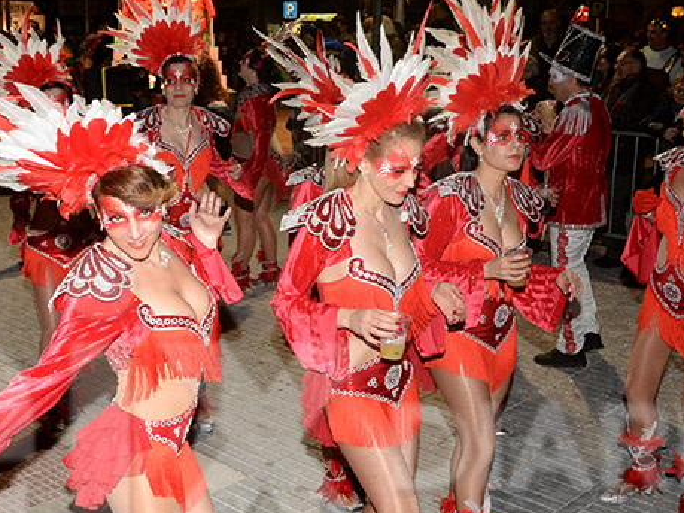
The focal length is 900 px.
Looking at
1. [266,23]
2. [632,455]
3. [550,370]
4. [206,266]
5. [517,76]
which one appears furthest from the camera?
[266,23]

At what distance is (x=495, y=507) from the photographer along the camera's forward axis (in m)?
4.94

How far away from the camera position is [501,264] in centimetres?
387

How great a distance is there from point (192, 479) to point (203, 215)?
3.47ft

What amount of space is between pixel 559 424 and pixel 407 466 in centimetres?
283

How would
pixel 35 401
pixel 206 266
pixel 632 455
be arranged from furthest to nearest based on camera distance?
pixel 632 455 > pixel 206 266 > pixel 35 401

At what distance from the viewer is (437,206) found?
4.21m

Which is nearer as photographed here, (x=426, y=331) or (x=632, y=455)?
(x=426, y=331)

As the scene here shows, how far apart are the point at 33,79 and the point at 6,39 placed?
322 mm

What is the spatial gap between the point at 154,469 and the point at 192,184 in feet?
13.0

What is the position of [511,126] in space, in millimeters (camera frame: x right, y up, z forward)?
(749, 578, 4169)

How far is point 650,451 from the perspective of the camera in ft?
16.7

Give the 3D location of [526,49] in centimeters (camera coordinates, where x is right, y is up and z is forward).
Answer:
(88, 99, 453)

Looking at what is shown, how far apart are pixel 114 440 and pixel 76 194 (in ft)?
2.71

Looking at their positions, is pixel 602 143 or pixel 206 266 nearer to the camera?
pixel 206 266

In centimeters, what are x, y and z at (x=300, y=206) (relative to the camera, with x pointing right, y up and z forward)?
(-18, 21, 376)

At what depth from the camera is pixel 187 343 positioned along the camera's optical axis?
3002mm

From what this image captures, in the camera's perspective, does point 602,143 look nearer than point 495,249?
No

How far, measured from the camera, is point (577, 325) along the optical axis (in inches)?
286

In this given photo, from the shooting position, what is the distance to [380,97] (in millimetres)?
3505

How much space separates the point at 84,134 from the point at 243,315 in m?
5.54

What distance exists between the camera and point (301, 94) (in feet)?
12.7

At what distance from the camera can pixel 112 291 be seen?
2884 millimetres
